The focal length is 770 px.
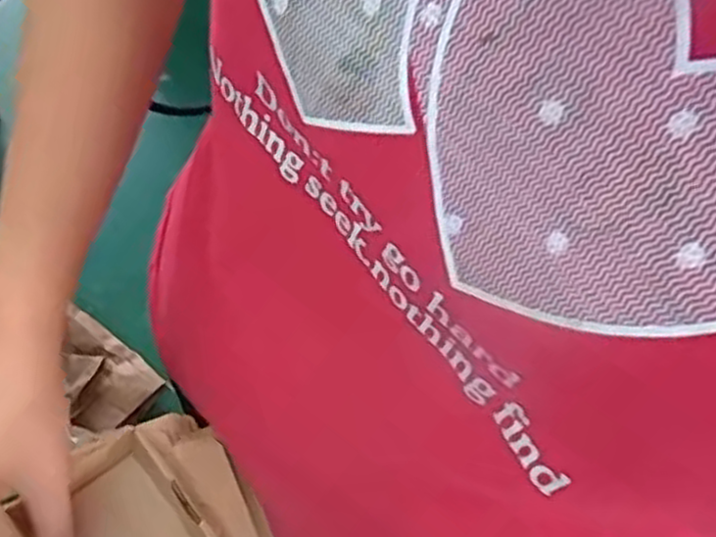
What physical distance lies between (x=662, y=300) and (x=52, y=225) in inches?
10.07

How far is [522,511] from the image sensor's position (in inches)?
9.62

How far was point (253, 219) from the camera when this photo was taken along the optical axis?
29.5cm

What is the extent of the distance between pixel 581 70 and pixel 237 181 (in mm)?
140

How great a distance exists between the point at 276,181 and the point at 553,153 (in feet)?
0.338

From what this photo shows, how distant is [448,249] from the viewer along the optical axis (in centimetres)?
21.9

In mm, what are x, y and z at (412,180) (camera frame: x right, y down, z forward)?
(13, -23, 219)

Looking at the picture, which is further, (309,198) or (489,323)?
(309,198)

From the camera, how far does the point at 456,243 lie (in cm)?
21.7

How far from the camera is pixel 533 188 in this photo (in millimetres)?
200

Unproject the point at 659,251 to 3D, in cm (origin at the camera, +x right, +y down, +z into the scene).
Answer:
(6.1, -0.3, 18.3)

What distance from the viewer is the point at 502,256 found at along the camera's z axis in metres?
0.210

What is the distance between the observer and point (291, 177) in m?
0.262

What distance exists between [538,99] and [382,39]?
0.042 meters

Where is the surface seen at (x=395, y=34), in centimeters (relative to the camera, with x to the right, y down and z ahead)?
(0.7, -5.8, 20.6)

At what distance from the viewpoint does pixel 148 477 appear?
427 mm

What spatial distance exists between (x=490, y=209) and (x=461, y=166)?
0.013 m

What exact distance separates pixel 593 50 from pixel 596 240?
0.135ft

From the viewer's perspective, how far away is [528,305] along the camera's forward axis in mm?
207
